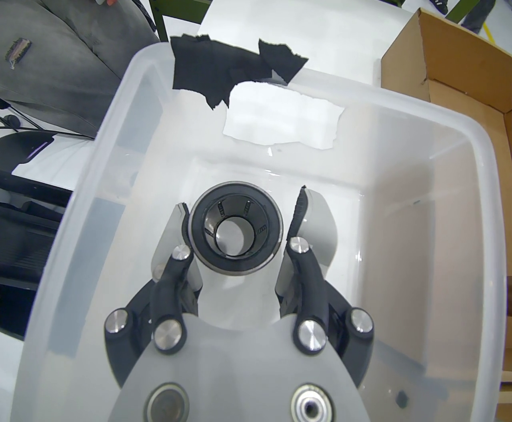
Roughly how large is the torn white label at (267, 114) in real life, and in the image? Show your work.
Real size ≈ 7.1 cm
Edge pixels: (230, 106), (336, 131)
Apparent size = √((336 − 230)² + (131 − 106)²) = 109 px
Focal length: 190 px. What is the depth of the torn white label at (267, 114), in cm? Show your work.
Distance from the camera = focal length × real size ÷ apparent size = 190 × 7.1 ÷ 109 = 12.4 cm
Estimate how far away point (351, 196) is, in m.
0.188
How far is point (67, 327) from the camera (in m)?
0.075
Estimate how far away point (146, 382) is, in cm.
4.7
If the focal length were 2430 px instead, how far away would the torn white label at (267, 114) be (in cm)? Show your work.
Distance from the camera = focal length × real size ÷ apparent size = 2430 × 7.1 ÷ 109 = 158.3 cm
